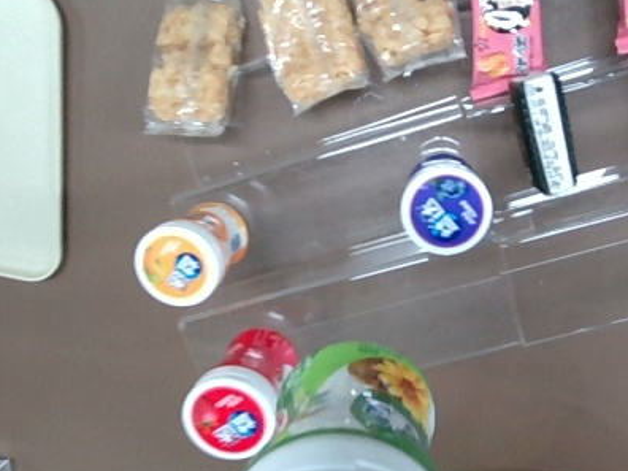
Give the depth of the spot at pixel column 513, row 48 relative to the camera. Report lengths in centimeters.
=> 43.8
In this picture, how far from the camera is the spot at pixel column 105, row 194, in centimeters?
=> 59.5
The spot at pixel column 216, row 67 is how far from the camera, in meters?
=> 0.507
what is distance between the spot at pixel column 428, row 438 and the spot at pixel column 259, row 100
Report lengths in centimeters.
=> 41.5
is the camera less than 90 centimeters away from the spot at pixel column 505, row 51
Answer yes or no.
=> Yes
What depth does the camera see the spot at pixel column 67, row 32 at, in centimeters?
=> 56.6
